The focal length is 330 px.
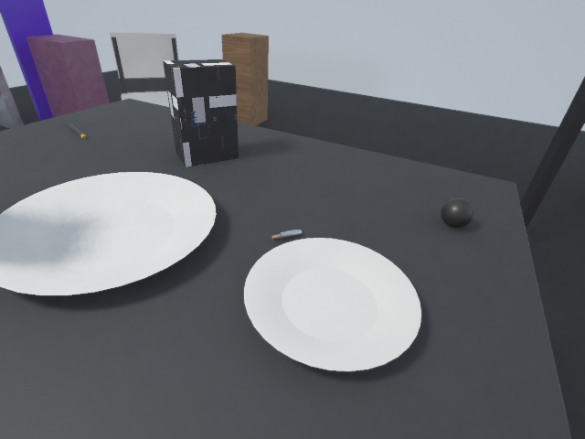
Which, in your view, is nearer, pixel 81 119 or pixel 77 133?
pixel 77 133

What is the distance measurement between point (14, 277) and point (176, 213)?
0.17m

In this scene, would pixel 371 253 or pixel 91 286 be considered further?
pixel 371 253

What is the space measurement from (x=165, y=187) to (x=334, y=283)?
277 mm

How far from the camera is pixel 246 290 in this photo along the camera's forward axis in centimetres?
31.0

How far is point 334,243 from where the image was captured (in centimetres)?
38.0

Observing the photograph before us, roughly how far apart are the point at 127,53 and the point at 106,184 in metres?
2.30

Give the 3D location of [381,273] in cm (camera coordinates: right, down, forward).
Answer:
(9.4, 5.6, 34.9)

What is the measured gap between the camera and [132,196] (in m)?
0.46

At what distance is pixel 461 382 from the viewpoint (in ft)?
0.87

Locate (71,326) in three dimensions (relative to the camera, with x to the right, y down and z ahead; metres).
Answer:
(-0.191, 0.093, 0.288)

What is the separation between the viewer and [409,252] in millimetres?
401

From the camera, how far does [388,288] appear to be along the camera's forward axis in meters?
0.33

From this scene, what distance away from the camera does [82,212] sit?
0.42 m

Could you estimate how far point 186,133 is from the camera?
53.0 cm

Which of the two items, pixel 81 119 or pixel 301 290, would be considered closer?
pixel 301 290

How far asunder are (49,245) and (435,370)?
0.41 metres
